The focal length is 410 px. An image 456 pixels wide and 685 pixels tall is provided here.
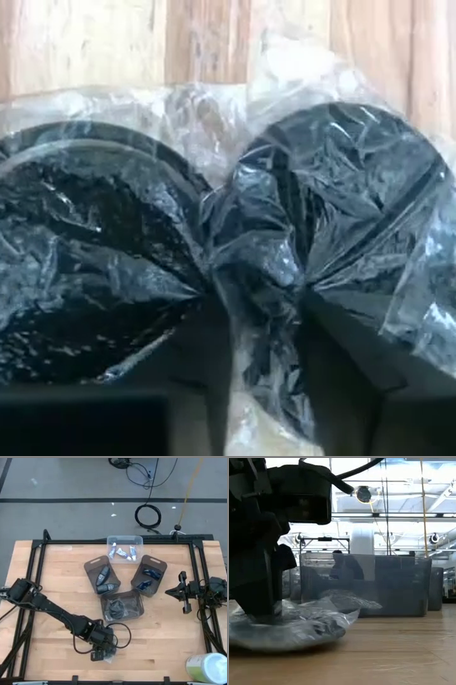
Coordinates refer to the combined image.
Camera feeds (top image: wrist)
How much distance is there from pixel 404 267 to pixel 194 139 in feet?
0.21

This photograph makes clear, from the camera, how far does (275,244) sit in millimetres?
101

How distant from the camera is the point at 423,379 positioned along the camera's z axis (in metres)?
0.06

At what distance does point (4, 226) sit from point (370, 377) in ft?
0.27

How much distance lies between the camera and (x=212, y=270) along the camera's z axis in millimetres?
100

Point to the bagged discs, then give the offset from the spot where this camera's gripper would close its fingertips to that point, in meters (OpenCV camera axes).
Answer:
(196, 265), offset (-0.017, -0.011, -0.010)

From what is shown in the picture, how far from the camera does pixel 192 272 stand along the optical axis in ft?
0.33

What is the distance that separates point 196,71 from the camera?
10.9cm

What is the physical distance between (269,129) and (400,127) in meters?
0.04

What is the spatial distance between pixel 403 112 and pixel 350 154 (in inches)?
1.12

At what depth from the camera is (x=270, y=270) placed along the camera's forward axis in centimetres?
9.9

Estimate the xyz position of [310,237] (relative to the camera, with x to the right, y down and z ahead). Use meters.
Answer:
(0.021, 0.002, 0.102)

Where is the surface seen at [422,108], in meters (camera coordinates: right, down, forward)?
(0.058, -0.036, 0.122)

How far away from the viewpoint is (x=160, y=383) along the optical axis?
60mm

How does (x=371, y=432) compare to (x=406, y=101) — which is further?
(x=406, y=101)

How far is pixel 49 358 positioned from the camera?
0.09 metres

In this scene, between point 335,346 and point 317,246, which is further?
point 317,246

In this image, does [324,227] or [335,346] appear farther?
[324,227]
